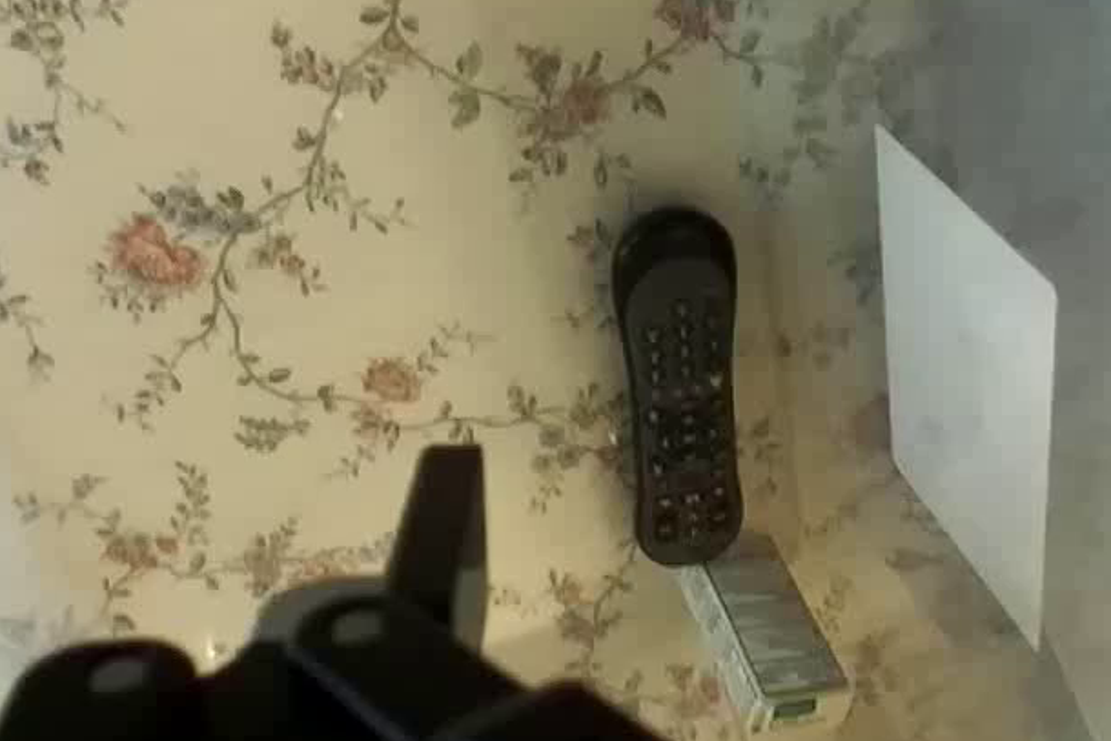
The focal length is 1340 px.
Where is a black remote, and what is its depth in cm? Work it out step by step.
Location: (671, 264)
Opposite edges: (626, 388), (730, 385)
Span in pixels = √((730 - 626)² + (388 - 385)²) = 104 px
Actual span ≈ 4.4 cm
Distance from the camera = focal length · actual span / span in pixels = 1340 · 4.4 / 104 = 56.7 cm
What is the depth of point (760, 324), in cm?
59.0
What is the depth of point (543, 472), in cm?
61.2
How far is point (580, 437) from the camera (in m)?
0.606
